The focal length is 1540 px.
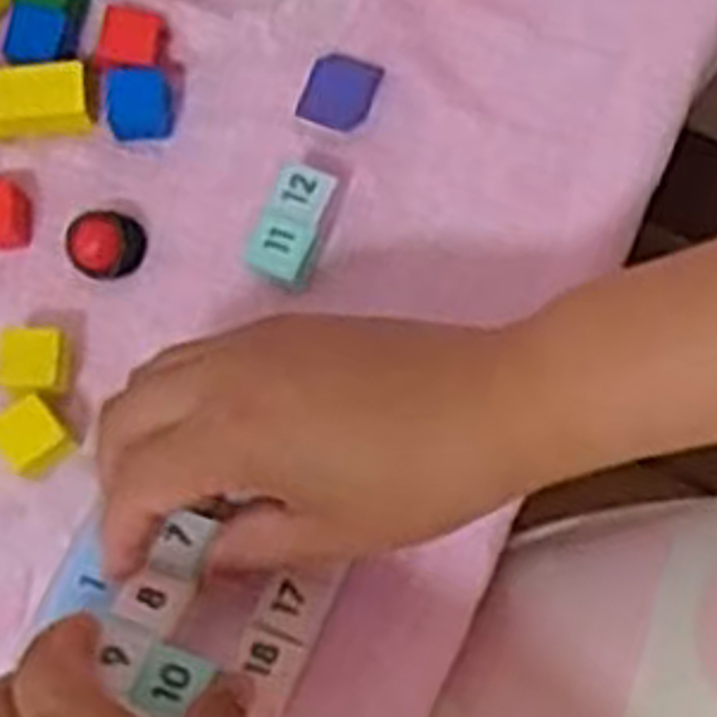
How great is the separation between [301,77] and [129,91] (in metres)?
0.063

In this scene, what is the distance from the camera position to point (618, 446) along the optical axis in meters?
0.423

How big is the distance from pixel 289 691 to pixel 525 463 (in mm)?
138

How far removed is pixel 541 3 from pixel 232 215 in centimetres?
14.6

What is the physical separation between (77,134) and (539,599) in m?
0.241

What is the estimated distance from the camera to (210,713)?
18.07 inches

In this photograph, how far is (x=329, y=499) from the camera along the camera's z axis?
44.6cm

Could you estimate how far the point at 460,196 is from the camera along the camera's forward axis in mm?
566

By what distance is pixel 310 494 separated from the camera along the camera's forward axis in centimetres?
44.5

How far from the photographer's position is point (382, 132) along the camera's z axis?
576mm

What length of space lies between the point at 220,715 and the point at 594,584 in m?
0.152

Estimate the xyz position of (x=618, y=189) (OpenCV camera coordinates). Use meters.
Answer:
(0.096, -0.063, 0.560)

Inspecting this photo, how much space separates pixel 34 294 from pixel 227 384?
161 millimetres

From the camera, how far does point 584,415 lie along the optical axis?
42.6 cm

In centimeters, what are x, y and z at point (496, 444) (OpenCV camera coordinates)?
(3.9, 2.4, 43.3)

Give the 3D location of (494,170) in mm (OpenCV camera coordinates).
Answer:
(50, -70, 567)

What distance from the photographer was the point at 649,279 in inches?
16.82

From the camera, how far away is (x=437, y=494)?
1.436ft
